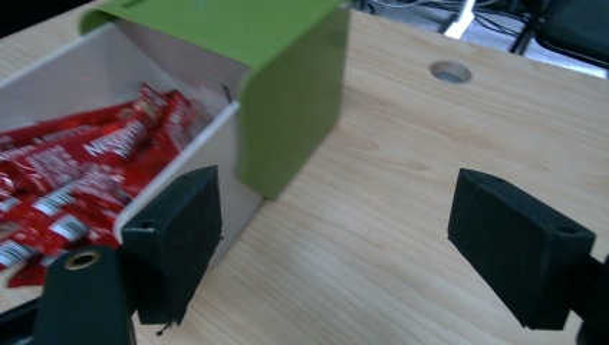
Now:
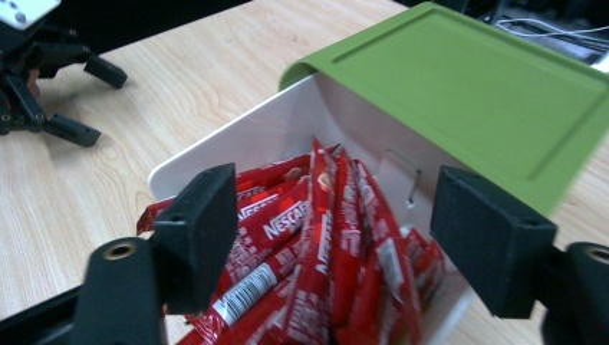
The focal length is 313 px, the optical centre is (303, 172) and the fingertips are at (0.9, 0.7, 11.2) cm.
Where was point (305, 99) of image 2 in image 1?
[118, 49]
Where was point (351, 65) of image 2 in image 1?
[143, 8]
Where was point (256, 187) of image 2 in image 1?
[85, 125]
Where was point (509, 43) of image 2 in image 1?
out of view
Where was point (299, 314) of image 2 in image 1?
[92, 178]
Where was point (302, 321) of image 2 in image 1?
[93, 181]
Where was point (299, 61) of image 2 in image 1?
[94, 9]
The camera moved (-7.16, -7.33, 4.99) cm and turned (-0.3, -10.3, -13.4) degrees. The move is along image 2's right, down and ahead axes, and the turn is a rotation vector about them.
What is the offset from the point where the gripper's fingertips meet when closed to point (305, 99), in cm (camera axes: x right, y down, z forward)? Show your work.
In image 1: (118, 49)
Lens distortion: small
With the camera's turn undone = (118, 49) rotated by (0.3, 10.3, 13.4) degrees = (217, 26)
Shift in x = 217 − 305 = -88 px
Pixels from centre = 217 − 303 = -86 px
Depth = (focal length × move right − pixels from centre × move ahead) ÷ shift = (313 × (-7.16) − (-86) × 4.99) ÷ (-88) = (-2241.08 − (-429.14)) ÷ (-88) = -1811.94 ÷ (-88) = 20.6 cm
Right of the camera = (x − centre x) × depth ÷ focal length = (305 − 303) × 20.6 ÷ 313 = 0.1 cm
Down from the camera = (y − centre y) × depth ÷ focal length = (99 − 172) × 20.6 ÷ 313 = -4.8 cm
From the fingertips = (right, down, depth) − fingertips = (0.1, -4.8, 20.6) − (0.9, 0.7, 11.2) = (-0.8, -5.5, 9.4) cm
Between the fingers? no
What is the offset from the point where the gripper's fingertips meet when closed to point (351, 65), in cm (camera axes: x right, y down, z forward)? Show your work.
In image 1: (143, 8)
Lens distortion: small
With the camera's turn undone = (143, 8) rotated by (0.3, 10.3, 13.4) degrees = (247, -9)
Shift in x = 247 − 351 = -104 px
Pixels from centre = 247 − 303 = -56 px
Depth = (focal length × move right − pixels from centre × move ahead) ÷ shift = (313 × (-7.16) − (-56) × 4.99) ÷ (-104) = (-2241.08 − (-279.44)) ÷ (-104) = -1961.64 ÷ (-104) = 18.9 cm
Right of the camera = (x − centre x) × depth ÷ focal length = (351 − 303) × 18.9 ÷ 313 = 2.9 cm
Down from the camera = (y − centre y) × depth ÷ focal length = (65 − 172) × 18.9 ÷ 313 = -6.5 cm
From the fingertips = (right, down, depth) − fingertips = (2.9, -6.5, 18.9) − (0.9, 0.7, 11.2) = (2.0, -7.2, 7.7) cm
Between the fingers? no
